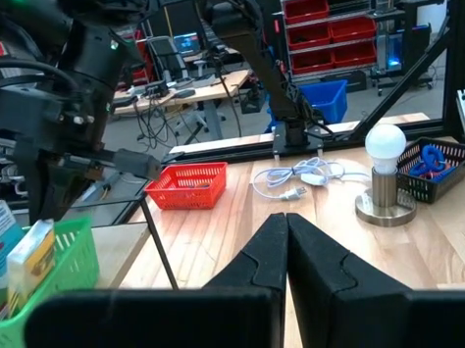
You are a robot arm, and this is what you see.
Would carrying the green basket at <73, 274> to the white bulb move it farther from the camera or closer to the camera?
Farther.
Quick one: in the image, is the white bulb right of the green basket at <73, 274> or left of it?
Right.
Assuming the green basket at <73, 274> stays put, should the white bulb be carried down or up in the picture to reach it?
Down.
